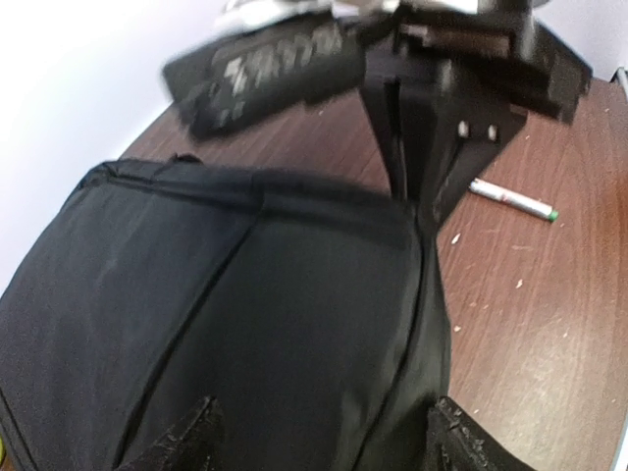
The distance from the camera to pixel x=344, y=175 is 32.1 cm.
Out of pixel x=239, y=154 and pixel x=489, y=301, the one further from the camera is pixel x=239, y=154.
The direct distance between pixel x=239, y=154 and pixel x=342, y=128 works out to 12.7 cm.
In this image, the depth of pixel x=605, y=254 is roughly 21.2 cm.
